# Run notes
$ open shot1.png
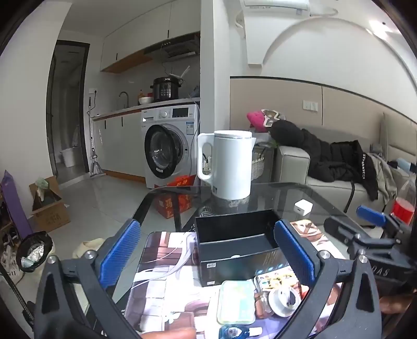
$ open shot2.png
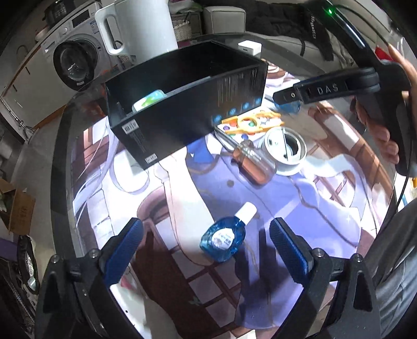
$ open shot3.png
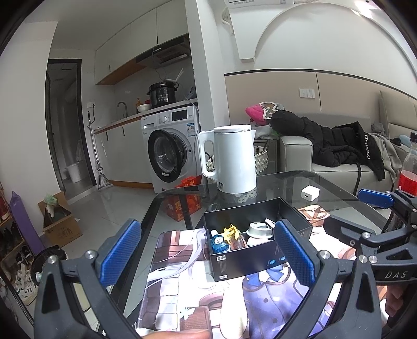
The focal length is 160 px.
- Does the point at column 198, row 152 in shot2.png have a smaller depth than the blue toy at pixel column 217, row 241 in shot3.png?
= Yes.
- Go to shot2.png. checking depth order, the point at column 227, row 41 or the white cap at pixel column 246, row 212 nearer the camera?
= white cap at pixel column 246, row 212
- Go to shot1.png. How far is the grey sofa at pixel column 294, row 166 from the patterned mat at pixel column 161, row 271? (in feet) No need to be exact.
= 3
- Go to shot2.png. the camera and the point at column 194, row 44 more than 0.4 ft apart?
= Yes.
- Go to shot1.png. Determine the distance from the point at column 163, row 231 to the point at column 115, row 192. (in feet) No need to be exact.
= 5
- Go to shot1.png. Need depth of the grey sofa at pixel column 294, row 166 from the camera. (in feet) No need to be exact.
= 3
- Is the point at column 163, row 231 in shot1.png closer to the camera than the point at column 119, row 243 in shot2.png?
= No.
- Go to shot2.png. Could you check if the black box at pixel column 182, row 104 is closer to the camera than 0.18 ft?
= No.
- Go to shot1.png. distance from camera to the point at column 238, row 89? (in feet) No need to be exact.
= 5
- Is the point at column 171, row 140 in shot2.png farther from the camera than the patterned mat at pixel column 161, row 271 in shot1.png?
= No.
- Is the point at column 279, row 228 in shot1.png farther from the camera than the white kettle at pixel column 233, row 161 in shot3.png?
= No.
